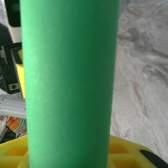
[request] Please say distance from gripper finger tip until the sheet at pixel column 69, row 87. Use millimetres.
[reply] approx 57 mm
